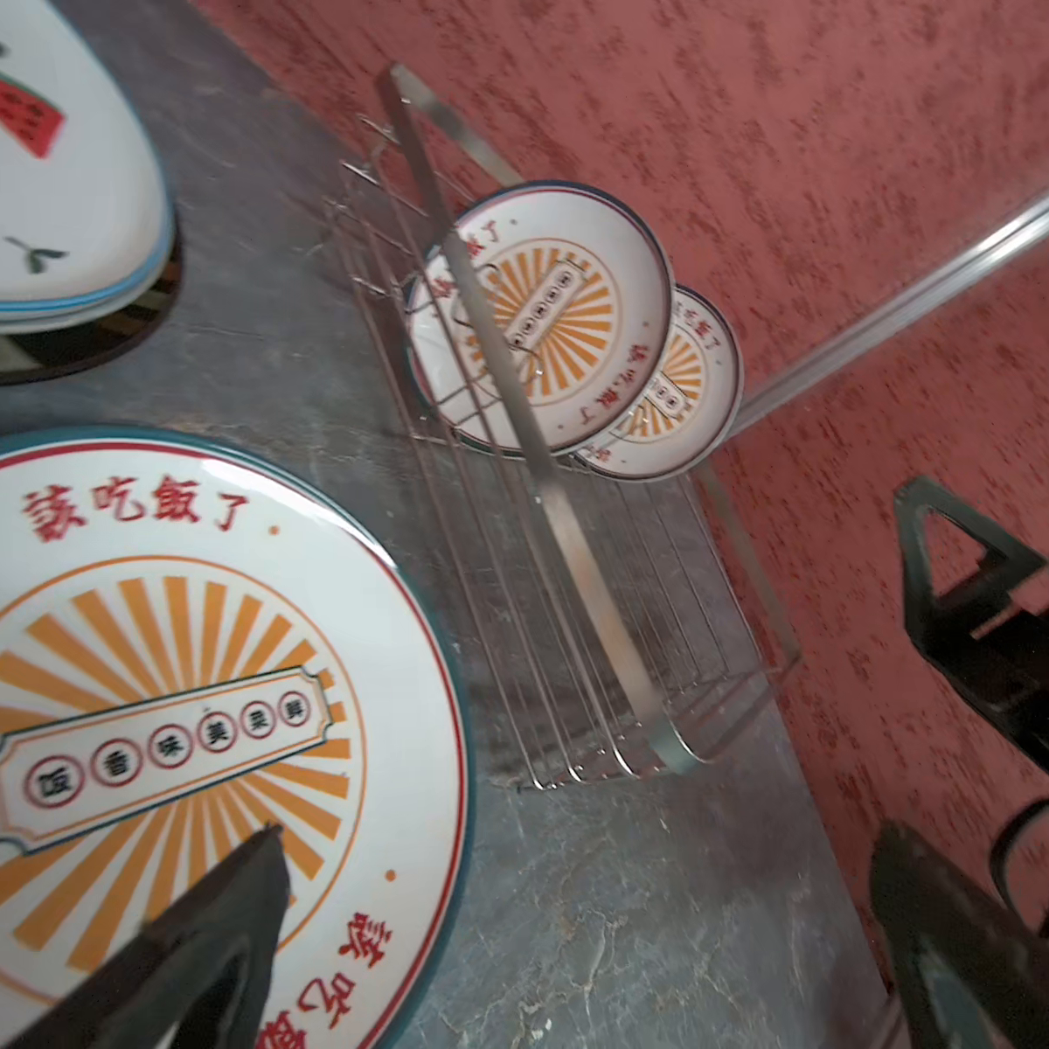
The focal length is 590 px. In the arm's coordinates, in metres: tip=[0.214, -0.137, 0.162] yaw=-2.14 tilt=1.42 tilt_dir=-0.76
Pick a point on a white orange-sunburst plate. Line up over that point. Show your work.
White orange-sunburst plate: at (29, 621)
Spot straight below the gripper: (147, 1016)
Gap right in the picture ≈ -0.074 m
Gap up in the picture ≈ 0.070 m
Picture right, in the arm's axes = (cos(yaw), sin(yaw)) = (cos(-2.14), sin(-2.14)) = (-0.539, -0.842)
Picture up, in the arm's axes = (-sin(yaw), cos(yaw)) = (0.842, -0.539)
Move = gap right · picture right + gap up · picture up = -0.074 · (-0.539, -0.842) + 0.070 · (0.842, -0.539) = (0.099, 0.025) m
Target = tip + move = (0.214, -0.137) + (0.099, 0.025) = (0.313, -0.112) m
Length of the move = √(0.099² + 0.025²) = 0.102 m
Lined up already (within 0.02 m)? 0.102 ≥ 0.02, so no
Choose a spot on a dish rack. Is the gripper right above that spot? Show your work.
Dish rack: at (635, 664)
Spot straight below the gripper: (147, 1016)
Gap right in the picture ≈ 0.096 m
Gap up in the picture ≈ 0.113 m
Picture right, in the arm's axes = (cos(yaw), sin(yaw)) = (cos(-2.14), sin(-2.14)) = (-0.539, -0.842)
Picture up, in the arm's axes = (-sin(yaw), cos(yaw)) = (0.842, -0.539)
Move = gap right · picture right + gap up · picture up = 0.096 · (-0.539, -0.842) + 0.113 · (0.842, -0.539) = (0.043, -0.142) m
Target = tip + move = (0.214, -0.137) + (0.043, -0.142) = (0.257, -0.279) m
Length of the move = √(0.043² + (-0.142)²) = 0.148 m
Lined up (within 0.02 m)? 0.148 ≥ 0.02, so no
